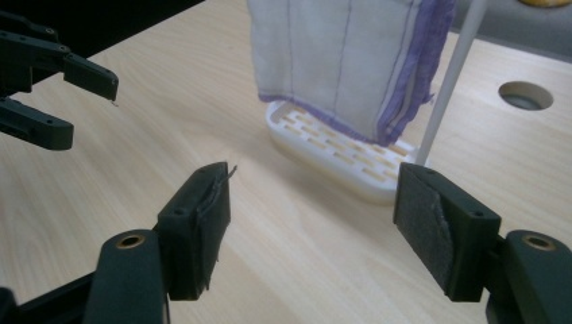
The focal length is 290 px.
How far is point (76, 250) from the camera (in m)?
0.26
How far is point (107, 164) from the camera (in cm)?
32.2
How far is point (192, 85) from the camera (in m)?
0.39
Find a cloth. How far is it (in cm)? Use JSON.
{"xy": [346, 53], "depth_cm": 17.9}
